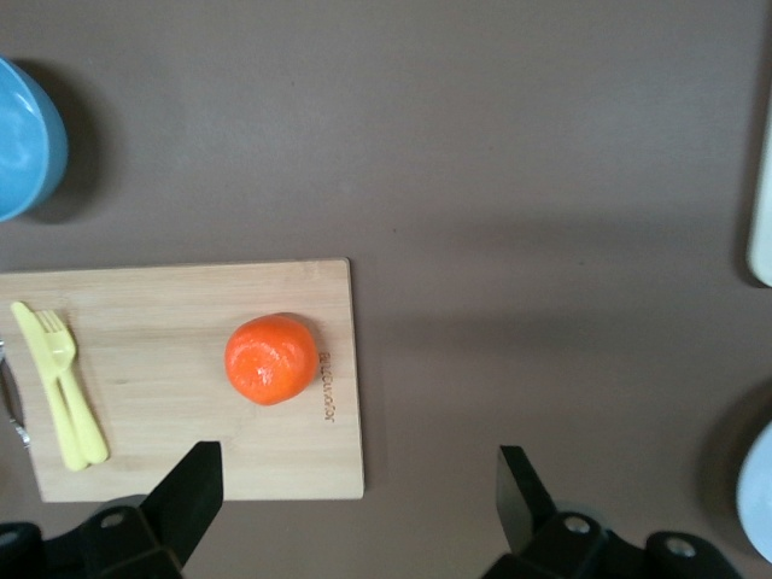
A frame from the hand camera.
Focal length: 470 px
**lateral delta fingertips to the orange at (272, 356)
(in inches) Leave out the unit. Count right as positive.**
-3.2

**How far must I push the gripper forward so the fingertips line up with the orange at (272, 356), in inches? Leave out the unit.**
7.8

